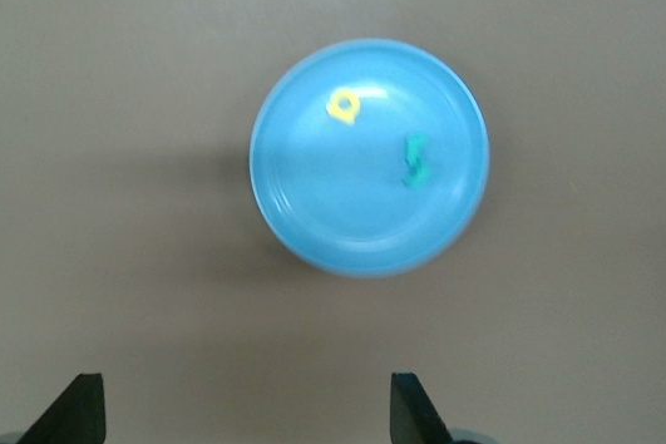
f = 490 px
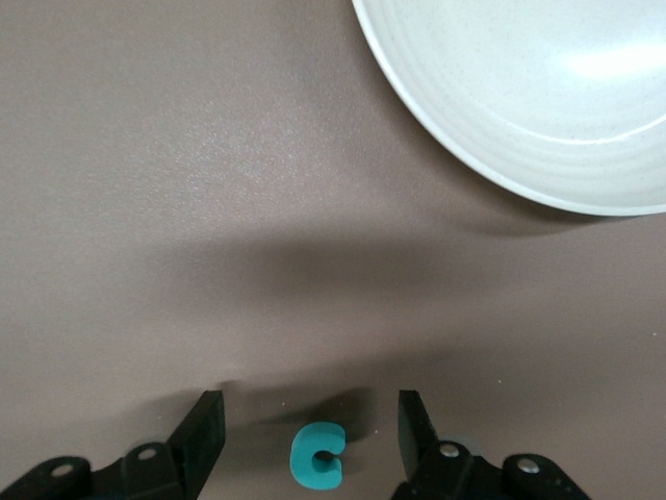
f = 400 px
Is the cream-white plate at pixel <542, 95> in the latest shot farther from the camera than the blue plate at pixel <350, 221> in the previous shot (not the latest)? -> no
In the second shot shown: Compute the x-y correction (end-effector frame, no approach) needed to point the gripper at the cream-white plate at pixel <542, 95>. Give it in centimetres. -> 9.1 centimeters right, 12.5 centimeters up
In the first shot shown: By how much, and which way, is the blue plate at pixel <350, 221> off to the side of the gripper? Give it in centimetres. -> 7.3 centimeters right
